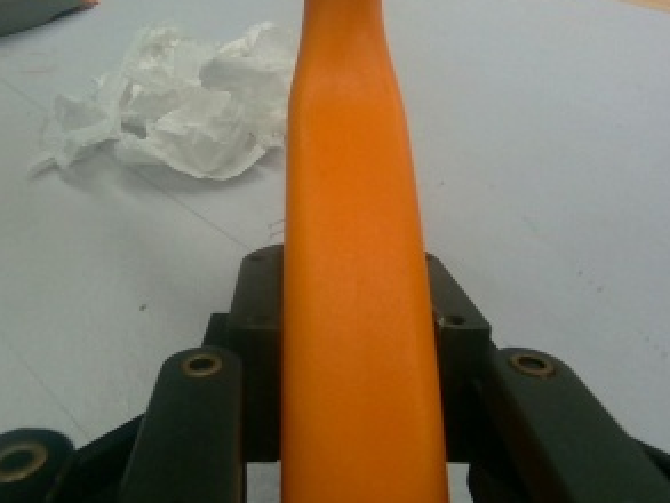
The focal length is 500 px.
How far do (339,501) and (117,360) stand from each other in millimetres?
140

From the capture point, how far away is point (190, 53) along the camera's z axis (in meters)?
0.250

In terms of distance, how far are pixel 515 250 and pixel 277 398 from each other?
16.0 centimetres

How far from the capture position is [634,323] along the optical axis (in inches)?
7.50

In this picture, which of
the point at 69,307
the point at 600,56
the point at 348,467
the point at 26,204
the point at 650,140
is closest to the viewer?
the point at 348,467

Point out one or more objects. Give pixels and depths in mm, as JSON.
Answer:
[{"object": "small brush", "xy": [357, 328], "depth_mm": 74}]

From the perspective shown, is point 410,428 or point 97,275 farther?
point 97,275

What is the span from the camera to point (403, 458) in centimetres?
6.5

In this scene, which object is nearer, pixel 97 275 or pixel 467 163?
pixel 97 275

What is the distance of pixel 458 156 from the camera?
0.249 m

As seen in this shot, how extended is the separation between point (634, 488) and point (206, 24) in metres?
0.350

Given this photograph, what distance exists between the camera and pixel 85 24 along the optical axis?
33.3 centimetres

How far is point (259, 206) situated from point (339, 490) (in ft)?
0.572

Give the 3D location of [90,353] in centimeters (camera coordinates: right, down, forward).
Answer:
(-9.2, 3.8, 17.8)

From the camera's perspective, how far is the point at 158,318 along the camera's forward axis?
7.40 inches

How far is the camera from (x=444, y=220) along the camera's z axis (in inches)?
8.76

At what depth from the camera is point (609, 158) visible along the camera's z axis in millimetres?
248

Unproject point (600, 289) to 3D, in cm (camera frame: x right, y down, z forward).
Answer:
(10.2, 1.5, 20.0)
